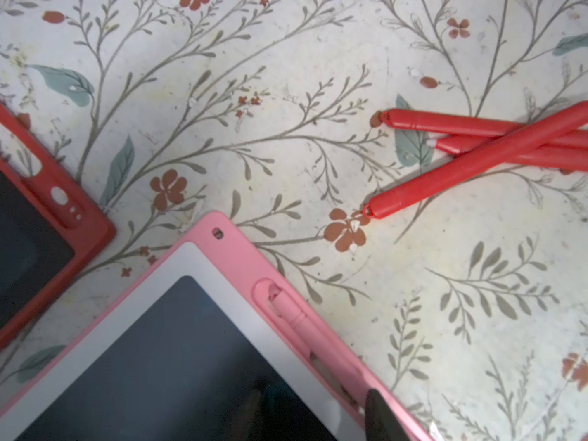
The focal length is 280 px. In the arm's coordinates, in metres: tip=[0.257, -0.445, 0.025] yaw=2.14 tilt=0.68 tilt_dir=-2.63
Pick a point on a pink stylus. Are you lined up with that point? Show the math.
Pink stylus: at (292, 317)
Going straight down, the gripper lands at: (310, 399)
Gap right in the image ~ -0.007 m
Gap up in the image ~ 0.027 m
Image right, in the arm's axes = (cos(yaw), sin(yaw)) = (cos(2.14), sin(2.14)) = (-0.539, 0.842)
Image up, in the arm's axes = (-sin(yaw), cos(yaw)) = (-0.842, -0.539)
Move = gap right * image right + gap up * image up = -0.007 * (-0.539, 0.842) + 0.027 * (-0.842, -0.539) = (-0.019, -0.020) m
New position = tip + move = (0.257, -0.445) + (-0.019, -0.020) = (0.238, -0.465) m
Distance to move = sqrt((-0.019)**2 + (-0.020)**2) = 0.028 m
Lined up (within 0.02 m)? 0.028 >= 0.02, so no
